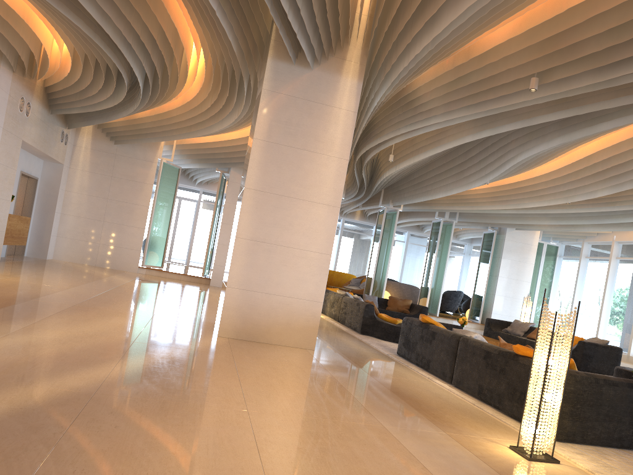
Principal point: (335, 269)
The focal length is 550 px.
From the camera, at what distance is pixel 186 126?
495 inches

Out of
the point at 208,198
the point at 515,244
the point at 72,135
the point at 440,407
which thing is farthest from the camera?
the point at 208,198

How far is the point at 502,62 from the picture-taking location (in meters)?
6.55

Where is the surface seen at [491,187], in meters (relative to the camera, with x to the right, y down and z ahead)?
(4.09, -2.15, 14.36)

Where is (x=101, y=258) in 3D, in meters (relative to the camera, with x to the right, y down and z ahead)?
(-6.70, -0.31, 15.66)

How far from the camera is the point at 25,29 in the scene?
880cm

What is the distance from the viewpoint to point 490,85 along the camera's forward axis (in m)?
6.89

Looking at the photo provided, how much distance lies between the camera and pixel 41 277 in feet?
32.8

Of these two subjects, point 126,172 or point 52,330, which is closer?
point 52,330

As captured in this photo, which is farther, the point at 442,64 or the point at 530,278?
the point at 530,278

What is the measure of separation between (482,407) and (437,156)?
7.79 m

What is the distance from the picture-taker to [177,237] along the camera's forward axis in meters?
23.2

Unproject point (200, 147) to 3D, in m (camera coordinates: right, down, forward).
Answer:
(-3.84, -3.46, 15.60)

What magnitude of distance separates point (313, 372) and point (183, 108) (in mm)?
8231

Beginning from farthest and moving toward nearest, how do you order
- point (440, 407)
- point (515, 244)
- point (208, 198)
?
point (208, 198)
point (515, 244)
point (440, 407)

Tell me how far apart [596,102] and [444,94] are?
206cm

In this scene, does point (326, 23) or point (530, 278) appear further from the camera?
point (530, 278)

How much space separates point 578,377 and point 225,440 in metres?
2.90

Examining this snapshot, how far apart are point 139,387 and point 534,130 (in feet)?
23.8

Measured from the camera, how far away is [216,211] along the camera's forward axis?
1661 centimetres

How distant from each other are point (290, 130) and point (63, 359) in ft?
12.9

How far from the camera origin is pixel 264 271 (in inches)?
272

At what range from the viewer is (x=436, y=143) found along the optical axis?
9.90 metres
